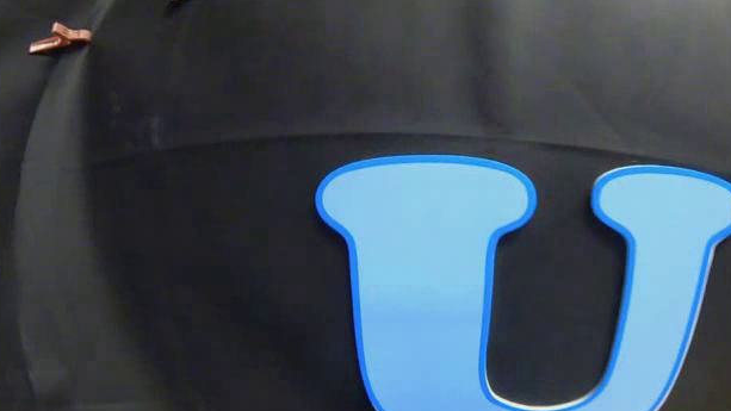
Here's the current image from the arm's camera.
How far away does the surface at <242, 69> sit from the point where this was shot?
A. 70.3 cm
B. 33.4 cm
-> B
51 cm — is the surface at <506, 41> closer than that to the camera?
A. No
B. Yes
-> B
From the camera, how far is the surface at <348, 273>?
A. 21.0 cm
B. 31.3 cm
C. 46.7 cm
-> B
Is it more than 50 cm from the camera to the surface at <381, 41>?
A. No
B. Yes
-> A
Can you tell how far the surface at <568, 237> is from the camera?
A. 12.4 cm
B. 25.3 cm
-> B
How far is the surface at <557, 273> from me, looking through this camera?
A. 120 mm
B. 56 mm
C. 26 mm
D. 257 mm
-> D
